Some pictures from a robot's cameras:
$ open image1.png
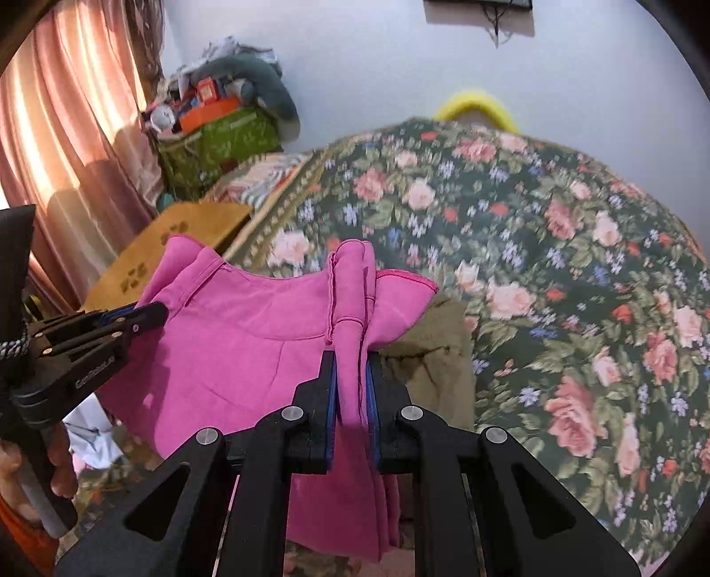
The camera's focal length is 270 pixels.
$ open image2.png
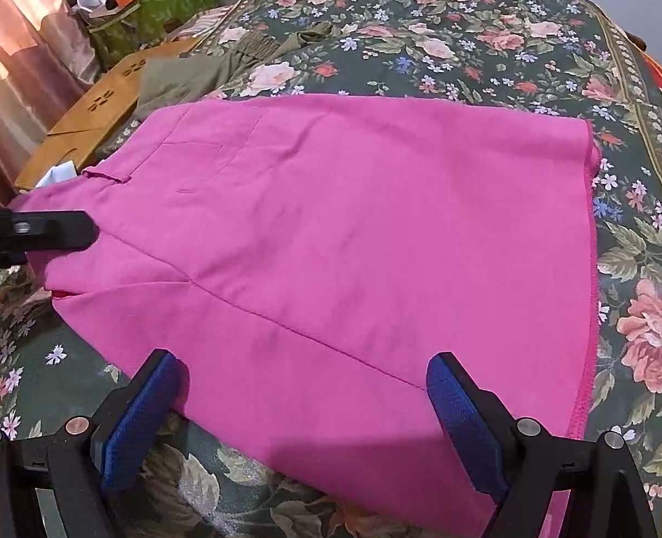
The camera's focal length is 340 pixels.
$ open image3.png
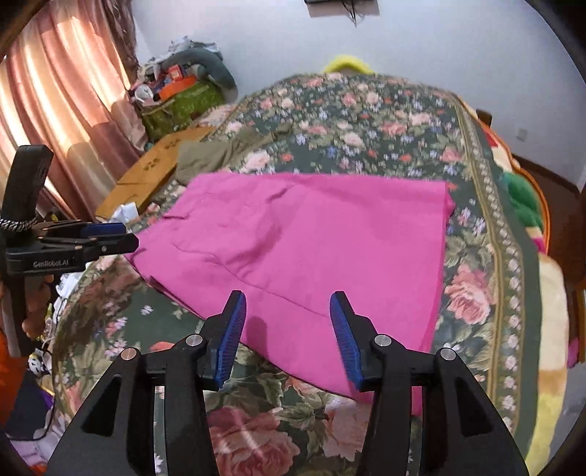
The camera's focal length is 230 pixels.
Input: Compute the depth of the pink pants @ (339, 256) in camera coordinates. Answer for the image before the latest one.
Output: 0.144m
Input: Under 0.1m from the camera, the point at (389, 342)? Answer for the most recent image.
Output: yes
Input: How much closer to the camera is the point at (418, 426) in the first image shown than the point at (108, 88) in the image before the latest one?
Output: 0.548m
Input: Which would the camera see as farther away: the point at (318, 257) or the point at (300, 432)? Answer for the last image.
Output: the point at (318, 257)
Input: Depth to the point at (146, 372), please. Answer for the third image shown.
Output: 0.062m
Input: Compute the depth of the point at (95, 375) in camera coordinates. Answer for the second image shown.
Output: 0.101m
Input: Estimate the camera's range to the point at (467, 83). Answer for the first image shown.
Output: 0.761m
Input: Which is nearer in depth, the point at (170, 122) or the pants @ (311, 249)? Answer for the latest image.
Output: the pants @ (311, 249)
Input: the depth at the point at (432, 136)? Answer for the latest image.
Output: 0.338m
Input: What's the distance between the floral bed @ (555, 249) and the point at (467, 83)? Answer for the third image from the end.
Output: 0.954m
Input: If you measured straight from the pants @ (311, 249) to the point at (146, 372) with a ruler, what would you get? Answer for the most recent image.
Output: 0.168m
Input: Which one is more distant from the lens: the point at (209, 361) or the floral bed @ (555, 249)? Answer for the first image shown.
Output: the floral bed @ (555, 249)
